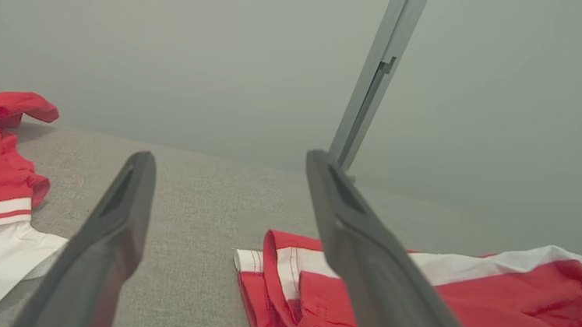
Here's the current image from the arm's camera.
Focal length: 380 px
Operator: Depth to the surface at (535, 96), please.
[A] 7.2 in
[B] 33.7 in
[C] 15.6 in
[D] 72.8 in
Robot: [B]
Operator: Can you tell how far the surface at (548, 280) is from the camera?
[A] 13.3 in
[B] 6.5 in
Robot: [A]
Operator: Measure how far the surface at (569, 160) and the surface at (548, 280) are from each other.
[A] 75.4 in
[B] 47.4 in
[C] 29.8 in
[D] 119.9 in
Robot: [C]
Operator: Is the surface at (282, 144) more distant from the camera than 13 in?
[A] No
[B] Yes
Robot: [B]
